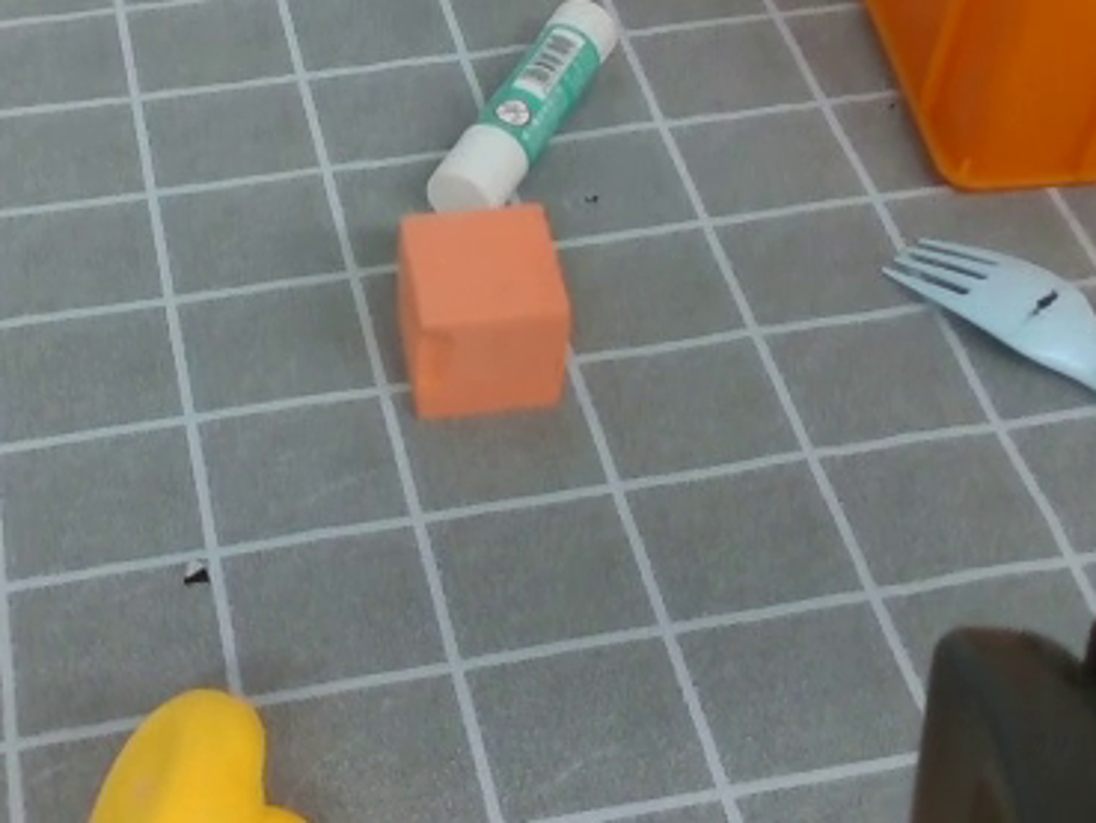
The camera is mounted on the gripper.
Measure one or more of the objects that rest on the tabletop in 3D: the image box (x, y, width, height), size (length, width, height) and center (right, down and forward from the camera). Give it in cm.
orange block: [398, 205, 172, 214]; [3.9, 3.6, 3.8]; [-1.8, -2.3, 44.8] cm

